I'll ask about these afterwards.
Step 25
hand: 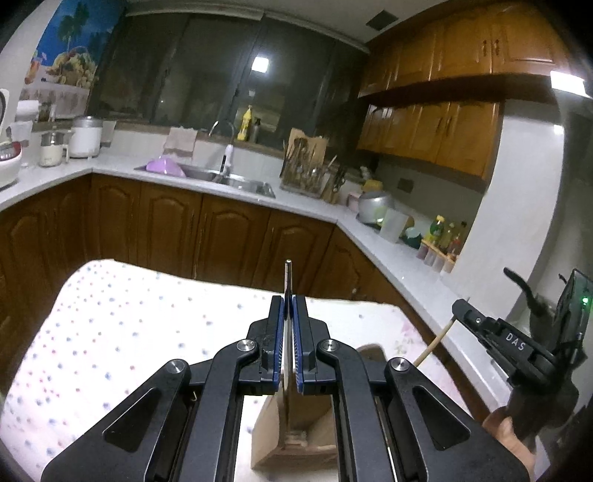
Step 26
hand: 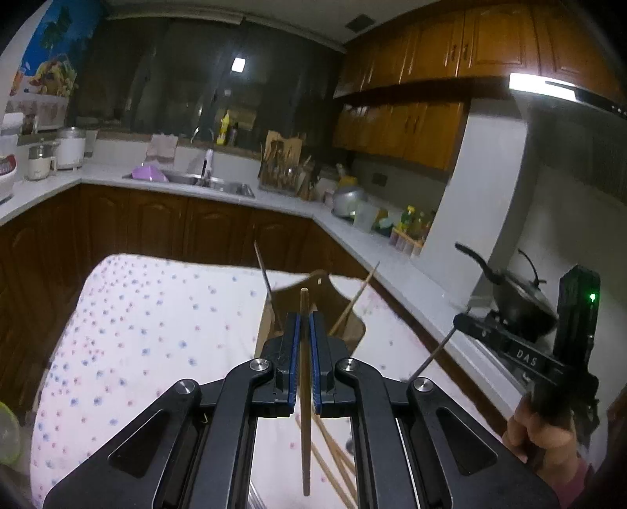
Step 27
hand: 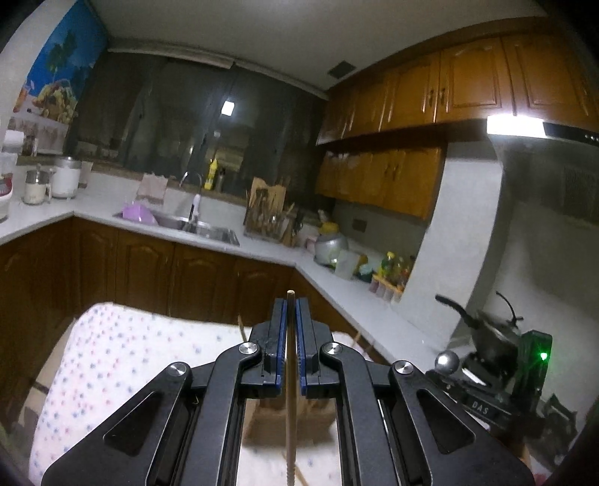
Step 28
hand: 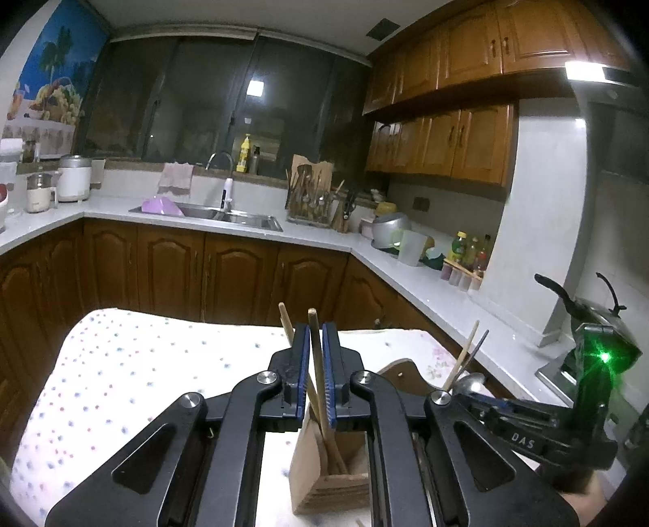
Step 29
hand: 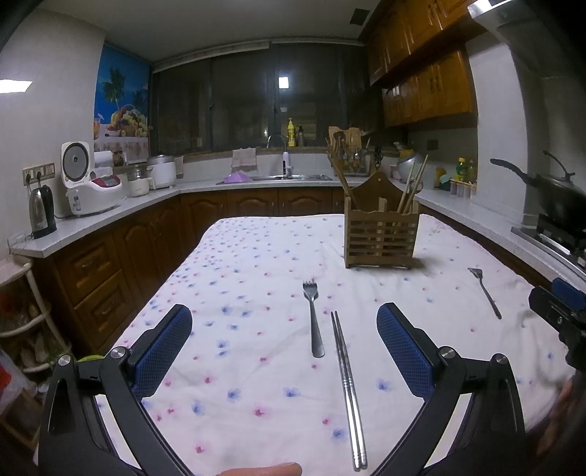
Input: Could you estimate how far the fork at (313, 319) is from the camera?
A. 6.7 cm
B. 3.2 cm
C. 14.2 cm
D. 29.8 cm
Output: D
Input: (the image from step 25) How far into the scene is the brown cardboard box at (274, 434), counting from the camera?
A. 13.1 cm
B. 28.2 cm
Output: A
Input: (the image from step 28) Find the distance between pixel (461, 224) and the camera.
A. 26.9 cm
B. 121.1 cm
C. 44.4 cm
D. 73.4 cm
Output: B
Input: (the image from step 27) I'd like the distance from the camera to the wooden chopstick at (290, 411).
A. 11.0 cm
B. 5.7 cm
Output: A
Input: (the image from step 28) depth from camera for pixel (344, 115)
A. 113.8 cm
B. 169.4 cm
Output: B
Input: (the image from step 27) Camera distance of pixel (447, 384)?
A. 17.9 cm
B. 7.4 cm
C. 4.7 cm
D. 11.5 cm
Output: A
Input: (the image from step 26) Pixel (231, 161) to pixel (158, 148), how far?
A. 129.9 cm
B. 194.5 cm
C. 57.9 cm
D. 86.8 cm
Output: C
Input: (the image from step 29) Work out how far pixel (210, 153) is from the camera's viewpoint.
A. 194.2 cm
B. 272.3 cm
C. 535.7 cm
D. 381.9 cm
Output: A
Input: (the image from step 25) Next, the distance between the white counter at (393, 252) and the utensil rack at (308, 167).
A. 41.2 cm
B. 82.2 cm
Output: B
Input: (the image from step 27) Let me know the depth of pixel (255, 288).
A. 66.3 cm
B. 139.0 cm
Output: B
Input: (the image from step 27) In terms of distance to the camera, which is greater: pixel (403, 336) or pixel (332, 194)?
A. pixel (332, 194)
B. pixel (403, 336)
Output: A
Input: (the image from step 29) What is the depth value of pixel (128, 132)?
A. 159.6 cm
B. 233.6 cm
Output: A
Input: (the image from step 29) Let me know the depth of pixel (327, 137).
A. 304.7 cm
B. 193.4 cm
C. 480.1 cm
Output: B
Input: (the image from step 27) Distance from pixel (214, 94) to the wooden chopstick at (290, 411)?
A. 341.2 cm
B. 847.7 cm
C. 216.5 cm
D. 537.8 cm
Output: C
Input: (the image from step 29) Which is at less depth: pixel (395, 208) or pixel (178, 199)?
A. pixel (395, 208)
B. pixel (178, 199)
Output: A
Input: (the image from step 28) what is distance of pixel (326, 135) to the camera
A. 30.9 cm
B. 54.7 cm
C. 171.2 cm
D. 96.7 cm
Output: C
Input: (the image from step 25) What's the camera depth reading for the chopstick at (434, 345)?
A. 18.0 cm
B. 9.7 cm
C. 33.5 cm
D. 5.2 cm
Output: A
